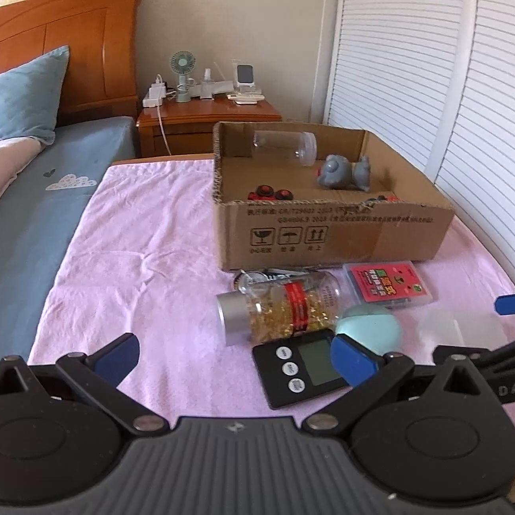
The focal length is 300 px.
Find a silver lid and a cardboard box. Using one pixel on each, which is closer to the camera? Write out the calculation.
Silver lid: at (233, 306), depth ≈ 20.1 cm
Cardboard box: at (328, 227), depth ≈ 24.9 cm
Depths: 20.1 < 24.9
Answer: silver lid
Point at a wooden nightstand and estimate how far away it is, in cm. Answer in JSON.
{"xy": [187, 122], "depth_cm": 85.1}
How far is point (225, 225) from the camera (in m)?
0.239
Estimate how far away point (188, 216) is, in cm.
34.4
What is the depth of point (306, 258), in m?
0.272
